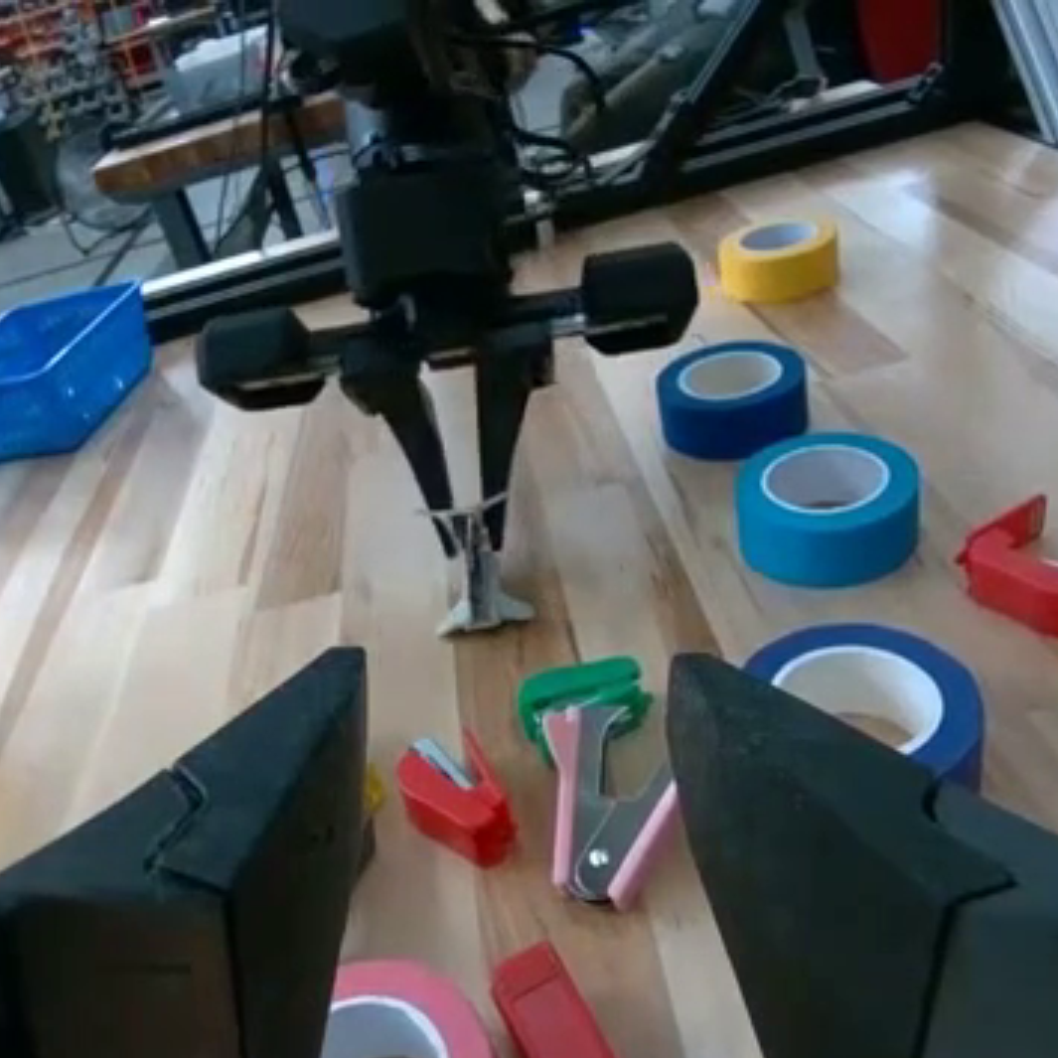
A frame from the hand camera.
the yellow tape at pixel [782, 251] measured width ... 59 millimeters.
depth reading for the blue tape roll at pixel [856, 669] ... 267 millimeters.
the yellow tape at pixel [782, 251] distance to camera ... 506 millimeters.
